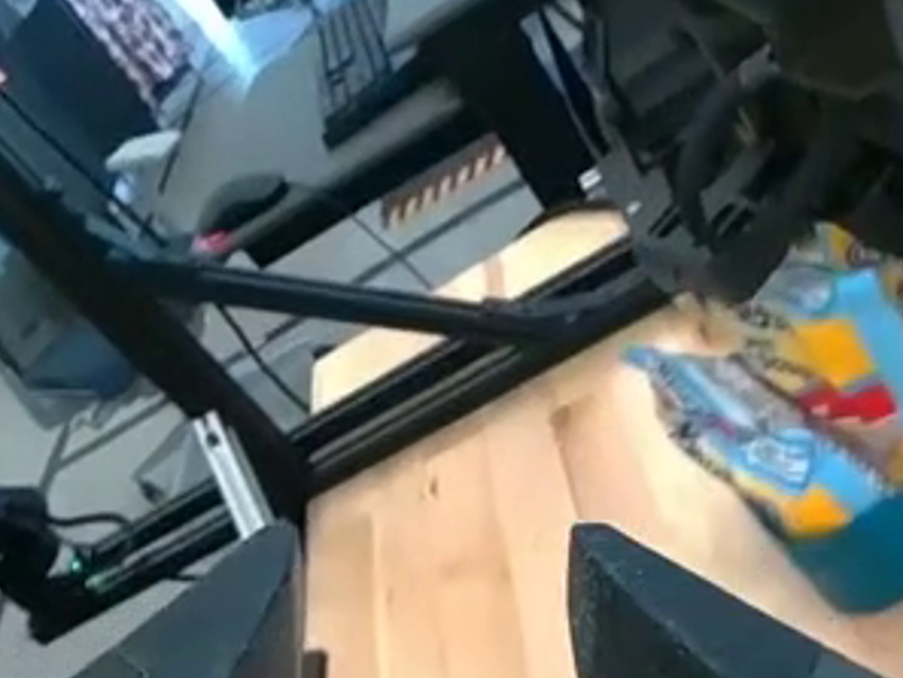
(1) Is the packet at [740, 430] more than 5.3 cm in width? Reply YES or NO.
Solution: NO
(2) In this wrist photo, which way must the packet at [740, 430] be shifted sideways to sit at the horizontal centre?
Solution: left
